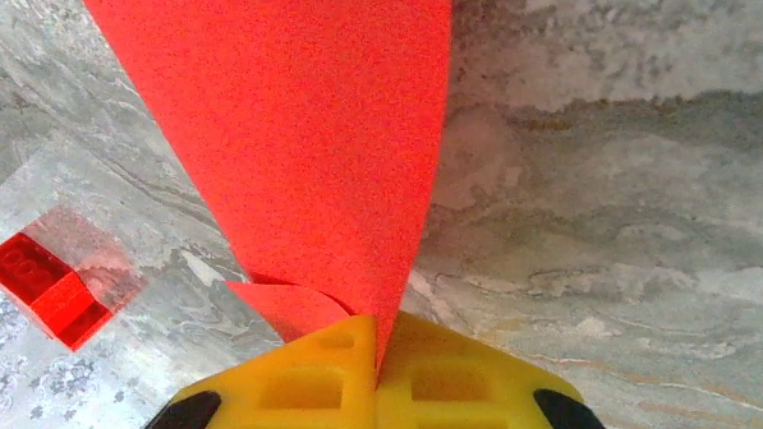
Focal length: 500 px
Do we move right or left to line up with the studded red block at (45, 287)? left
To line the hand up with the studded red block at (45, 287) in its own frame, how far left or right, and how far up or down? left 21.2 cm, down 14.7 cm
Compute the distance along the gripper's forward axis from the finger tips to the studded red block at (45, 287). 18.3 cm
